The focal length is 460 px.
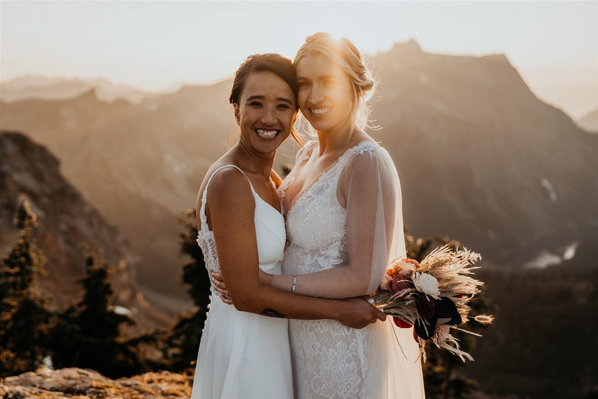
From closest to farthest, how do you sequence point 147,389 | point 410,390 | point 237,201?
point 237,201 < point 410,390 < point 147,389

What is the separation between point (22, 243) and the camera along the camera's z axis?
1153cm

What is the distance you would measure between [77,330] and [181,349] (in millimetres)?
3016

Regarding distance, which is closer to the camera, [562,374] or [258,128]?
[258,128]

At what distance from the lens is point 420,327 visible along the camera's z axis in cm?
287

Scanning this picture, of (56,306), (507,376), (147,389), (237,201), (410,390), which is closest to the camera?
(237,201)

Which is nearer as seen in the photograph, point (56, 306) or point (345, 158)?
point (345, 158)

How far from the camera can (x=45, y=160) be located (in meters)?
42.9

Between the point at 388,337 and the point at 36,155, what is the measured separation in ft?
153

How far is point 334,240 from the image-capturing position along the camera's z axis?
309 cm

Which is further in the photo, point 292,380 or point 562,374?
point 562,374

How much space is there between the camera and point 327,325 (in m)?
3.07

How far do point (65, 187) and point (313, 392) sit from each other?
4518 cm

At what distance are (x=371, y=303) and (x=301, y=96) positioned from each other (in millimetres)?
1466

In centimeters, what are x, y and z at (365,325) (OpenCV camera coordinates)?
(43, 80, 294)

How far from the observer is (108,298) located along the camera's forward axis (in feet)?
45.3

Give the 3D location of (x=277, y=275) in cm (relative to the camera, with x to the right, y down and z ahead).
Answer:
(-14, 49, 296)

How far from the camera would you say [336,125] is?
334 centimetres

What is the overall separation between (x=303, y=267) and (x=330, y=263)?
19 cm

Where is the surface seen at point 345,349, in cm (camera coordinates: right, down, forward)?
(30, 99, 303)

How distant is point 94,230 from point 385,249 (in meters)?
44.6

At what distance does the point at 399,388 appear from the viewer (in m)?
3.18

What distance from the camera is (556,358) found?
131 feet
